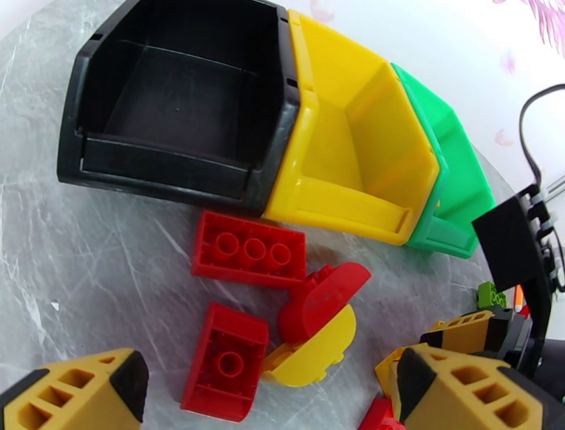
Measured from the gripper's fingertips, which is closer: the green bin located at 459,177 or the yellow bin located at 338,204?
yellow bin
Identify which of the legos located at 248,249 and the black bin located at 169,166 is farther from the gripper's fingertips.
black bin
